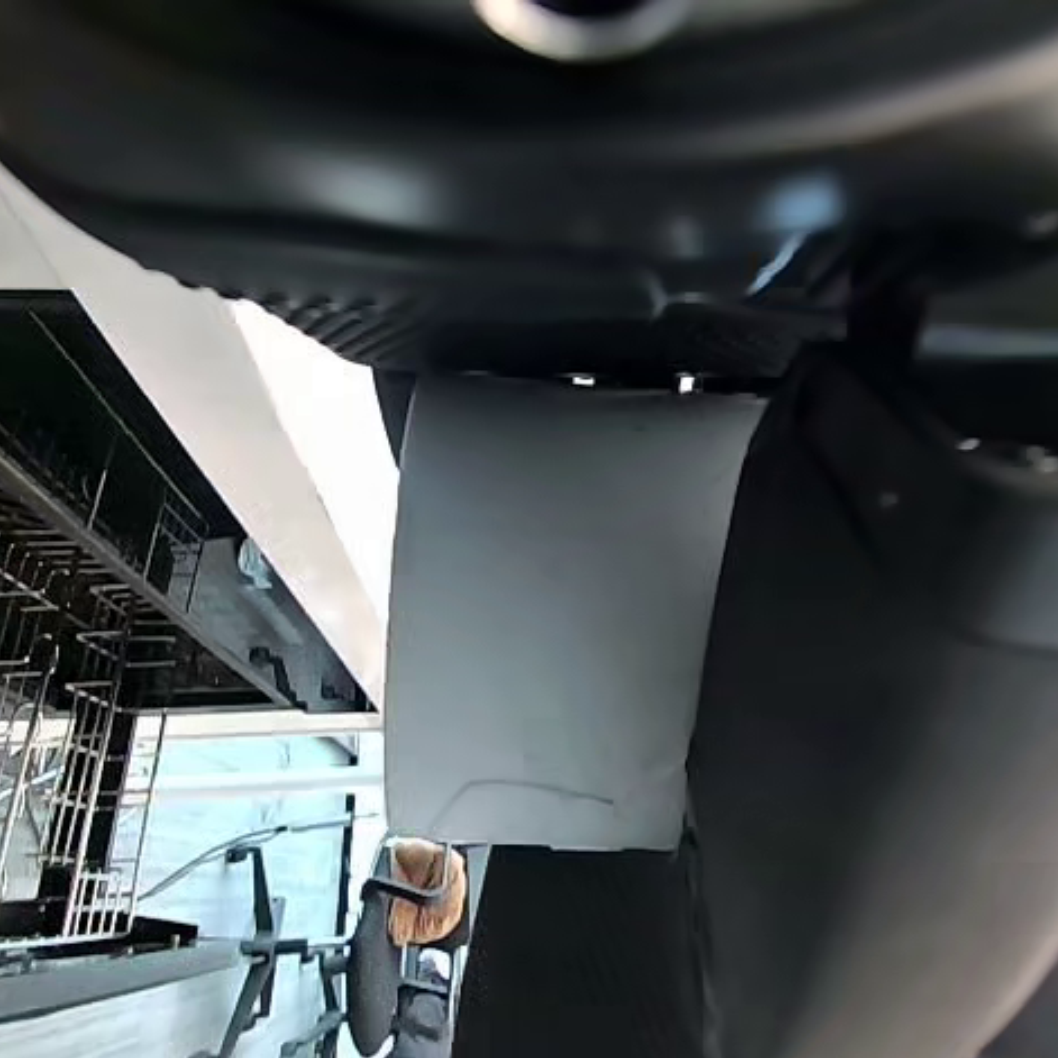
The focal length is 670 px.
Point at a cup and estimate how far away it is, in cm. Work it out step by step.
Pixel: (540, 607)
Edge pixels: (546, 845), (584, 395)
Size in pixels = √((584 − 546)² + (845 − 395)²) = 452 px
True size ≈ 5.2 cm
Depth = focal length × true size ÷ size in pixels = 670 × 5.2 ÷ 452 = 7.7 cm
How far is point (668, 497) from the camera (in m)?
0.075
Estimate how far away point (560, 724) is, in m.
0.075
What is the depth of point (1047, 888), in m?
0.050
